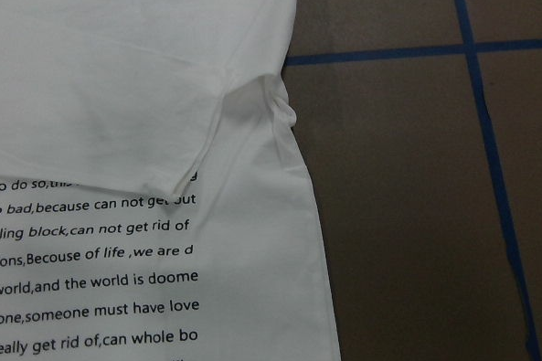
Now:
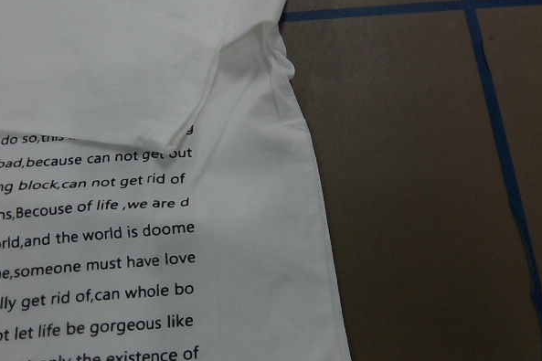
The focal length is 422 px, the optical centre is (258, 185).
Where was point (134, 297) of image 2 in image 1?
[141, 342]
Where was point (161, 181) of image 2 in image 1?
[166, 228]
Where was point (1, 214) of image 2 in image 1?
[12, 260]
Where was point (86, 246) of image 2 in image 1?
[94, 292]
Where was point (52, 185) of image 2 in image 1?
[61, 232]
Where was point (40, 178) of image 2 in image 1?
[49, 224]
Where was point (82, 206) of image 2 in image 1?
[90, 253]
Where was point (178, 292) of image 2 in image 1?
[183, 338]
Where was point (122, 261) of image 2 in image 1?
[128, 307]
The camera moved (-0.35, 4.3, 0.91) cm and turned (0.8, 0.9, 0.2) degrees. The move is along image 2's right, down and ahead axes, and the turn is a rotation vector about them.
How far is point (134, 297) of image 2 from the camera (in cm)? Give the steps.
In image 1: (141, 342)
Lens distortion: small
Without the rotation = (141, 342) rotated by (-0.8, -0.9, -0.2) degrees = (134, 350)
Disparity in y = 350 - 297 = 53 px
Pixels from centre = 350 - 185 = 165 px
Depth = (focal length · move down - pixels from centre · move ahead) / disparity = (422 · 4.3 - 165 · 0.91) / 53 = (1814.6 - 150.15) / 53 = 1664.45 / 53 = 31.4 cm
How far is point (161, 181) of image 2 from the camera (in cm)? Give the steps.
In image 1: (166, 228)
Lens distortion: small
Without the rotation = (166, 228) rotated by (-0.8, -0.9, -0.2) degrees = (159, 234)
Disparity in y = 234 - 181 = 53 px
Pixels from centre = 234 - 185 = 49 px
Depth = (focal length · move down - pixels from centre · move ahead) / disparity = (422 · 4.3 - 49 · 0.91) / 53 = (1814.6 - 44.59) / 53 = 1770.01 / 53 = 33.4 cm
